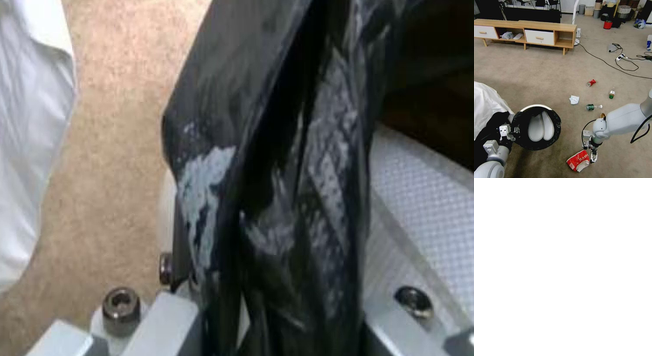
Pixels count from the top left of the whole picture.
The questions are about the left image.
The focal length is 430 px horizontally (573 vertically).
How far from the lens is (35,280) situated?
42.6cm

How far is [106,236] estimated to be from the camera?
0.478 meters

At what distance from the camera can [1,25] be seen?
0.227 metres

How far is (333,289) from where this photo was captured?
0.267ft

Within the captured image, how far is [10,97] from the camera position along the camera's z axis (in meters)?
0.250

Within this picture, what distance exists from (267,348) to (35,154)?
0.719 ft

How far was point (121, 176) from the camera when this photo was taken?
530 millimetres

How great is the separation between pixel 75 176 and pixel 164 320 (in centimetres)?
46.4

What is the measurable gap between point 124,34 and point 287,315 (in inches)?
26.07

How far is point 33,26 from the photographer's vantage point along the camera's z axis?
0.170 meters

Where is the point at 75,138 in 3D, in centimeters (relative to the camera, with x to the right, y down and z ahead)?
(-21.3, -3.8, 54.0)

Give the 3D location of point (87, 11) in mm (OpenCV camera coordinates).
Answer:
(-250, -209, 691)

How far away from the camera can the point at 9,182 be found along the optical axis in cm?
31.1
